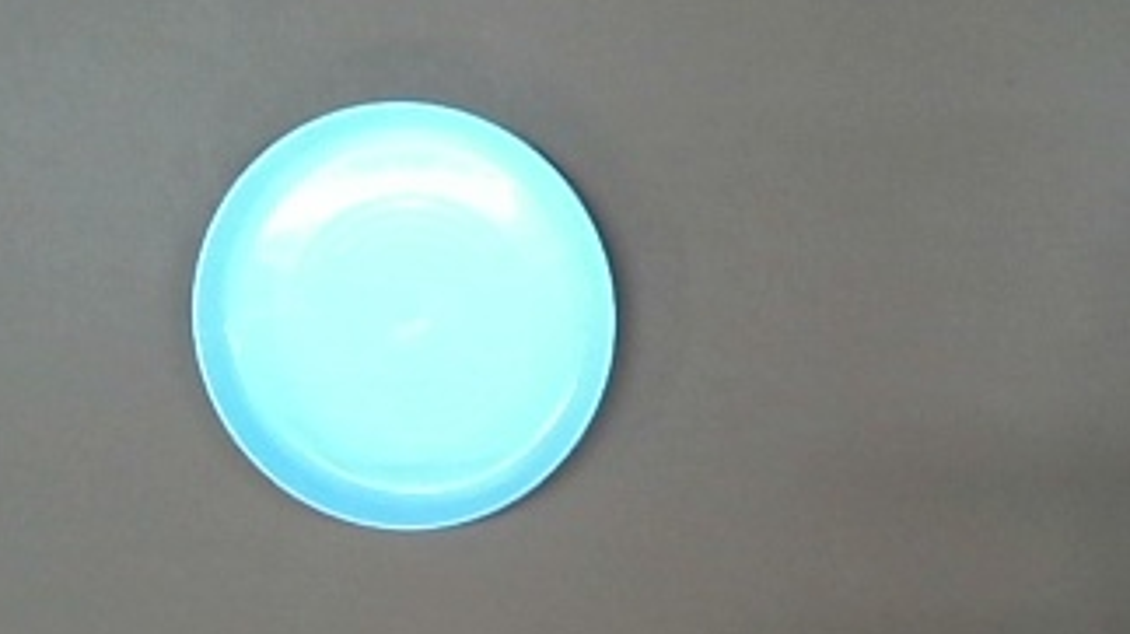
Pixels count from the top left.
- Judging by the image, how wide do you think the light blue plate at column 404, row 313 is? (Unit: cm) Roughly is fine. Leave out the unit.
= 18
